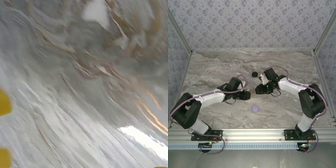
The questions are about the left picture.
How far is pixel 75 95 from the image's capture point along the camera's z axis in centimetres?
17.3

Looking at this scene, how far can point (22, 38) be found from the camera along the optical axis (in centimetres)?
20.1

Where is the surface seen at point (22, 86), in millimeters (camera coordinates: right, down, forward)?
(-53, 3, 210)

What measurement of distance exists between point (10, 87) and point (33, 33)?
6.0 cm

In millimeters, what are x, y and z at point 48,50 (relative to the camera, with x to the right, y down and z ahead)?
(-27, -26, 184)

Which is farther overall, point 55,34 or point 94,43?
point 55,34

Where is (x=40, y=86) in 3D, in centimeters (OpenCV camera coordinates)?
(-3.5, 0.3, 19.5)

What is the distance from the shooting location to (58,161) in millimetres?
195

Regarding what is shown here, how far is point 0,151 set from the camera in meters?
0.121

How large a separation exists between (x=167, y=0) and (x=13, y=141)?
186 mm

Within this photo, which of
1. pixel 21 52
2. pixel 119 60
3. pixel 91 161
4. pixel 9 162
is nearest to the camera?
pixel 9 162

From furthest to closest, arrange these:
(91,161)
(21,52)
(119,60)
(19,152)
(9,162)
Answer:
1. (19,152)
2. (21,52)
3. (91,161)
4. (119,60)
5. (9,162)

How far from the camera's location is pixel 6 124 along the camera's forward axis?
0.770 ft

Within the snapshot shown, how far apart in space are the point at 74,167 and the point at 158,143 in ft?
0.252

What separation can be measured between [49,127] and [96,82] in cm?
6.3

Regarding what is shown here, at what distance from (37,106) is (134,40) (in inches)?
4.11

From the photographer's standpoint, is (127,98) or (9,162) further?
(127,98)

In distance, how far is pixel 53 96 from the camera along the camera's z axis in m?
0.187

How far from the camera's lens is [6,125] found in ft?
0.772

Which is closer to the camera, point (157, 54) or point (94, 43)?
point (157, 54)

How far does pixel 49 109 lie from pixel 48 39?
0.056m

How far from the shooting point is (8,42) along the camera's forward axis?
21.5cm

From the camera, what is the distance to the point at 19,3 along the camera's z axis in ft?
0.649
